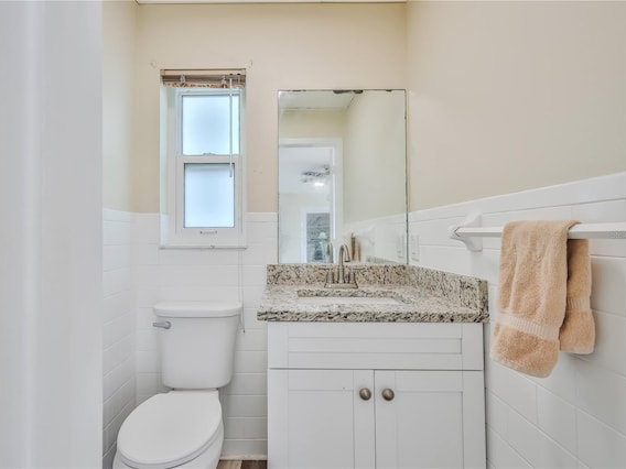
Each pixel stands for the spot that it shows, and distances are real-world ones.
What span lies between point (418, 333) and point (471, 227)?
39cm

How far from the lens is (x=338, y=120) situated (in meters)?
1.78

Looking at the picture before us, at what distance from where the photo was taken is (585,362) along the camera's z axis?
76 cm

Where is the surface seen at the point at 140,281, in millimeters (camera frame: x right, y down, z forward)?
(-903, 245, 1682)

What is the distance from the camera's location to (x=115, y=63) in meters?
1.48

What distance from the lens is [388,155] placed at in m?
1.77

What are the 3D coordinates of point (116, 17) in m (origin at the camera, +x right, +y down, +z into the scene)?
(-0.91, -1.01, 1.48)

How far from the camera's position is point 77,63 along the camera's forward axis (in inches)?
9.8

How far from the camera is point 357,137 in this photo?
179 centimetres

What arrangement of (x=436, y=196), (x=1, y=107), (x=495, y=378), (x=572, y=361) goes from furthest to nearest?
(x=436, y=196)
(x=495, y=378)
(x=572, y=361)
(x=1, y=107)

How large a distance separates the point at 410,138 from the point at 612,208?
115cm

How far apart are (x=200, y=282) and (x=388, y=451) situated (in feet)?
3.72

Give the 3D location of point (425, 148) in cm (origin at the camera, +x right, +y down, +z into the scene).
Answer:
(52, -40, 156)

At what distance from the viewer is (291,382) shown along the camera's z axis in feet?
3.64

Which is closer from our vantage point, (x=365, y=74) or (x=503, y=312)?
(x=503, y=312)

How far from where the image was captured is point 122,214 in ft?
5.09

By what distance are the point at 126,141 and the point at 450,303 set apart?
1.64 m

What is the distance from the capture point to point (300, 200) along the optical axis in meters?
1.77

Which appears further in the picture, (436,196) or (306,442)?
(436,196)

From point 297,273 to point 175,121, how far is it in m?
1.07

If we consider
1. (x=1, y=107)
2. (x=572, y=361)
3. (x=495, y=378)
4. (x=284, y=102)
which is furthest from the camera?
(x=284, y=102)

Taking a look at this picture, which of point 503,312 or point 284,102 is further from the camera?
point 284,102

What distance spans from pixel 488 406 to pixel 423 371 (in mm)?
232
